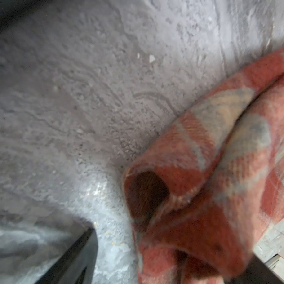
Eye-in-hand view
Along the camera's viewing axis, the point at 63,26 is 0.062 m out.
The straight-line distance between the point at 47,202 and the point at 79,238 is 0.026 m.
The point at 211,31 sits 0.092 m from the camera.
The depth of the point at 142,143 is 0.094 m.
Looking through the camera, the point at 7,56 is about 0.058 m away.
